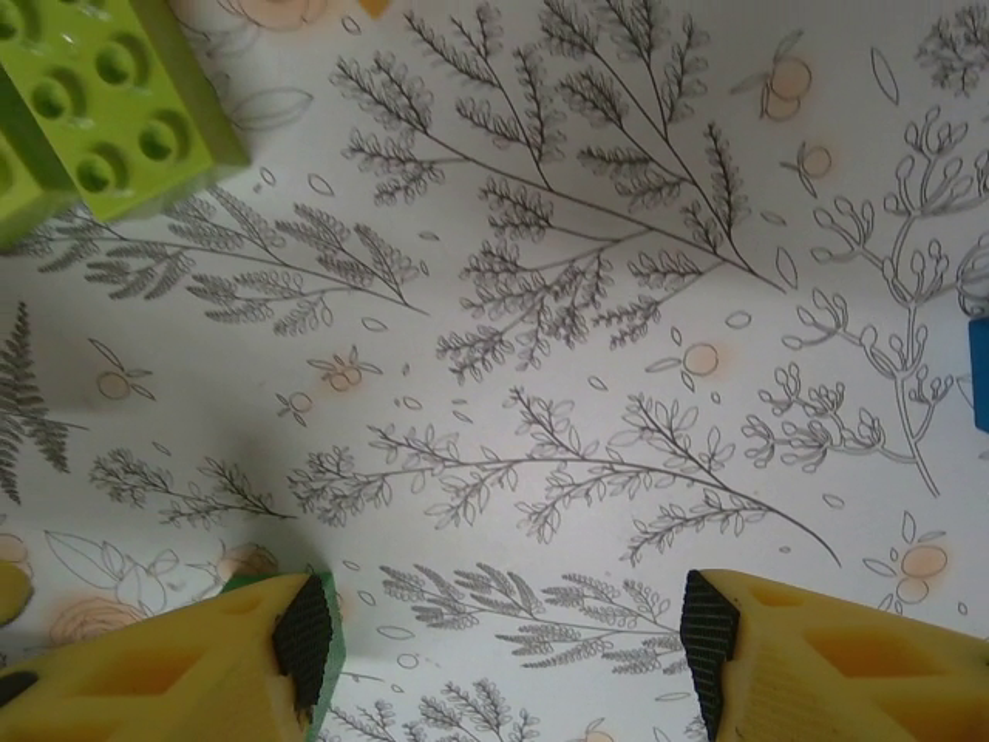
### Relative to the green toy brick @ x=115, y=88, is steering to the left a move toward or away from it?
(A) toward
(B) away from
A

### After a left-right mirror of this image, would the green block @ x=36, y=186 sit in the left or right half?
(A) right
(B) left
A

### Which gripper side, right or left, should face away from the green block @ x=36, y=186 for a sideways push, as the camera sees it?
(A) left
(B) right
B

